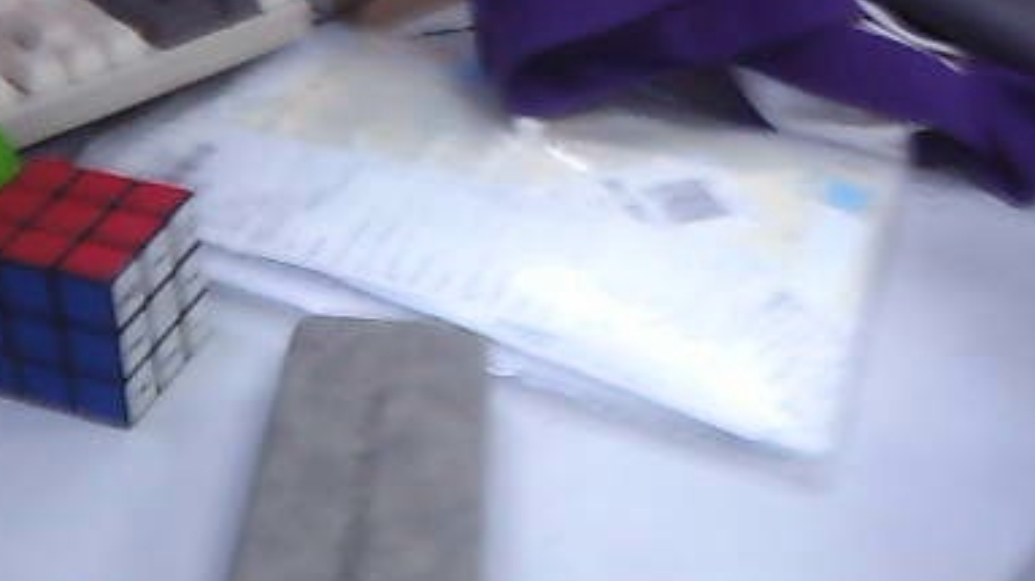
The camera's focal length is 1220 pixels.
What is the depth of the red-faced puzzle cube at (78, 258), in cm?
37.9
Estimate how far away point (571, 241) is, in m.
0.460
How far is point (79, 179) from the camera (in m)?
0.385
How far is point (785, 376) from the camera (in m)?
0.414
